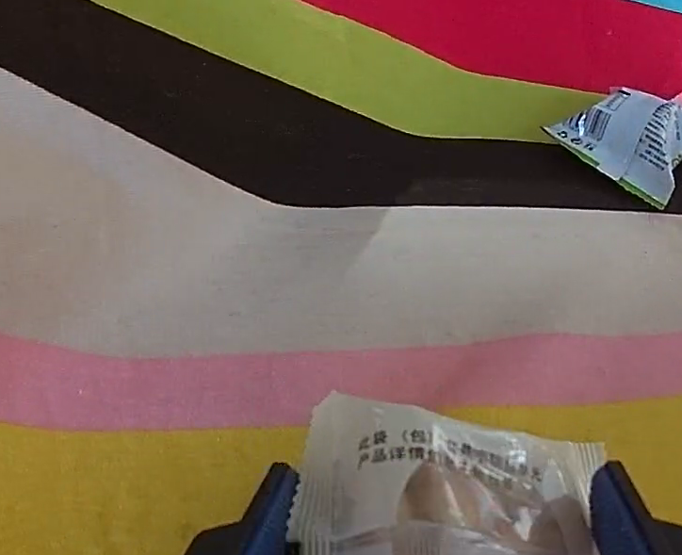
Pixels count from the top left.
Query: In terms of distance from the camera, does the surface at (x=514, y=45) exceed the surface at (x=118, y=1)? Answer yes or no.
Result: Yes
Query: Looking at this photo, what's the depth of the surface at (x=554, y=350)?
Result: 15.4 centimetres
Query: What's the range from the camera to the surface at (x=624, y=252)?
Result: 18.5 centimetres
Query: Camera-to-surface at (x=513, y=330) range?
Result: 16.0 centimetres
